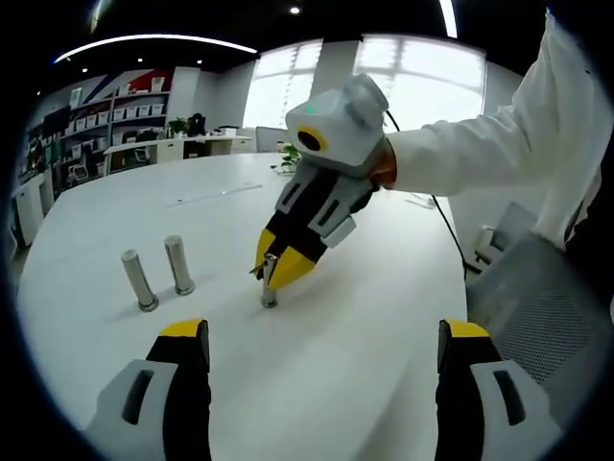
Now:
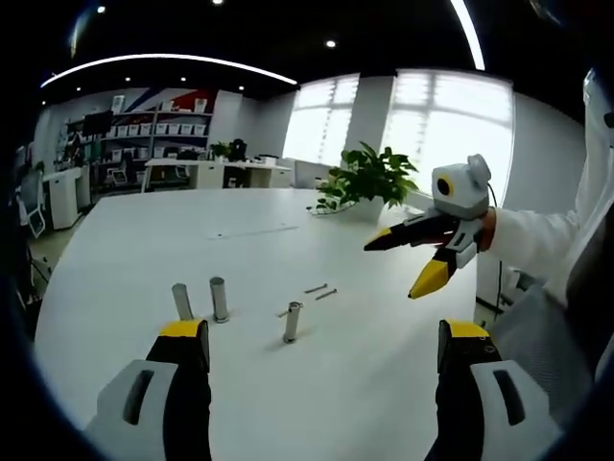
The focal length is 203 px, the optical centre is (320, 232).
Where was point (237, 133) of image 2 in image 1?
[196, 108]
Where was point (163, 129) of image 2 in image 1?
[121, 114]
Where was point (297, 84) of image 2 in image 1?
[257, 52]
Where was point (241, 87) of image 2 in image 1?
[199, 61]
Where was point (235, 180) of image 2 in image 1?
[196, 155]
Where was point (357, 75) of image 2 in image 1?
[320, 40]
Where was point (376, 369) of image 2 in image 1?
[376, 327]
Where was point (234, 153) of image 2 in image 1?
[193, 128]
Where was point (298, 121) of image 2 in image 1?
[258, 90]
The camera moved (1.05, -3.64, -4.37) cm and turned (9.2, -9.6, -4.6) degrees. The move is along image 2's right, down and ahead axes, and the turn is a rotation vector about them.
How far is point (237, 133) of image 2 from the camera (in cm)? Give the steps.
In image 1: (196, 108)
Lens distortion: too large to triangulate
Depth by eye ≈ 489.8 cm
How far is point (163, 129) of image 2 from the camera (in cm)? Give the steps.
In image 1: (121, 114)
Lens distortion: too large to triangulate
Depth by eye ≈ 344.2 cm
